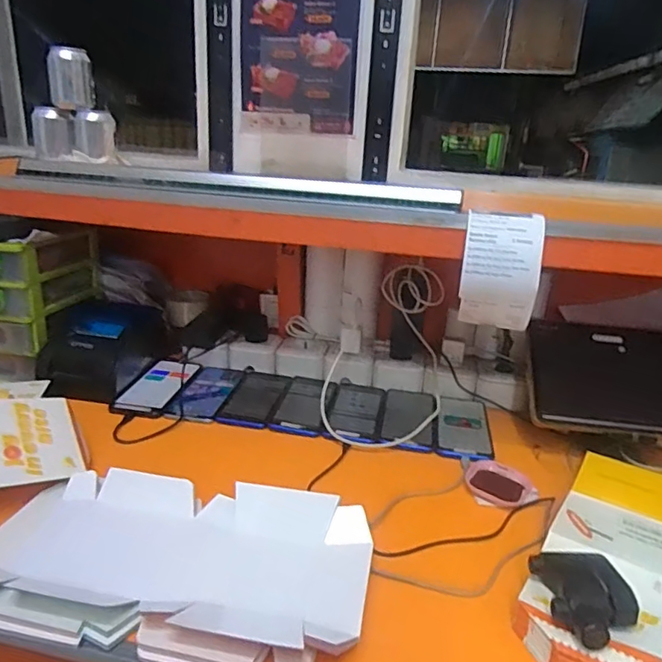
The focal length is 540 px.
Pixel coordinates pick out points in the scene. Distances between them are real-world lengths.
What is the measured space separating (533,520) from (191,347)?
584 mm

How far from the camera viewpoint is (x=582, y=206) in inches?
34.88

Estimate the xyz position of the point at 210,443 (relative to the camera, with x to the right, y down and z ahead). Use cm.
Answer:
(-15.8, 14.8, 71.1)

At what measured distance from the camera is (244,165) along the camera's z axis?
3.293 ft

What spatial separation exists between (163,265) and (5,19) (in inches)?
39.52

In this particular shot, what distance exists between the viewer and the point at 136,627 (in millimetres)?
432

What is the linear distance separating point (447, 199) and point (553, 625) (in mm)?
452

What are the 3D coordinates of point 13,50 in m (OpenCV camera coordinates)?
(-0.828, -0.731, 1.407)

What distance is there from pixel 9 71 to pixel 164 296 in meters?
0.97

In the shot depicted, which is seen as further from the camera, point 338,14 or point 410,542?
point 338,14

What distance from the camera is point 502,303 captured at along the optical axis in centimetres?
61.5

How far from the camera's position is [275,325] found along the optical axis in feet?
3.27

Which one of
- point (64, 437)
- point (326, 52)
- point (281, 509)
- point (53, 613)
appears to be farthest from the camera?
point (326, 52)

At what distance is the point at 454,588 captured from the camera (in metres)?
0.49

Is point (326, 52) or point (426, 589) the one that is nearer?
point (426, 589)

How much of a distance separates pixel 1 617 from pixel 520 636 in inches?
16.90

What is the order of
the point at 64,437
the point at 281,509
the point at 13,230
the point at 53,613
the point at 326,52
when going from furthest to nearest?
the point at 326,52 > the point at 13,230 > the point at 64,437 > the point at 281,509 > the point at 53,613

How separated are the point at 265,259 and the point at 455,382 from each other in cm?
50.6

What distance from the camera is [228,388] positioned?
2.788 ft

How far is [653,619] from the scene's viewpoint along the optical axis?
44.7 cm

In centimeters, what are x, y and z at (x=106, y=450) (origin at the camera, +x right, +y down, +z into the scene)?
(-27.8, 14.8, 66.8)

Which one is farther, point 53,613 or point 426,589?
point 426,589

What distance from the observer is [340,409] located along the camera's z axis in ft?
2.62
